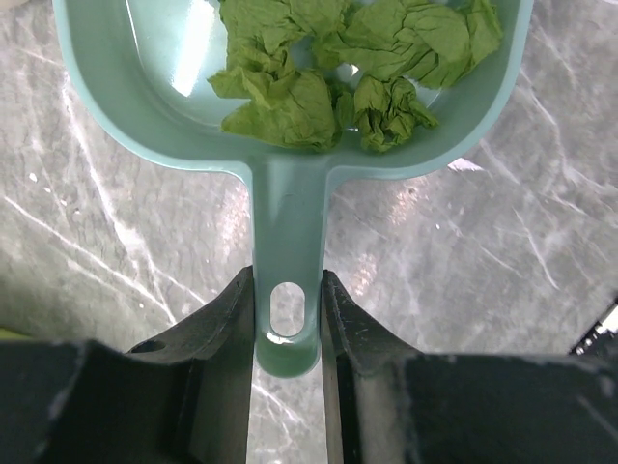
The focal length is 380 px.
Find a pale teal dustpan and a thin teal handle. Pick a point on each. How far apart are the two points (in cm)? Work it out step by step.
Pale teal dustpan: pixel (140, 57), depth ≈ 13.9 cm
Thin teal handle: pixel (291, 193), depth ≈ 12.7 cm
Difference across the image ≈ 7.7 cm
Depth difference = 13.9 − 12.7 = 1.2 cm
Total distance = √(difference across the image² + depth difference²) = √(7.7² + 1.2²) = 7.8 cm
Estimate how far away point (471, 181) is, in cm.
18.8
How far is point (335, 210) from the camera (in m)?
0.201
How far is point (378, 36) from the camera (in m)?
0.120
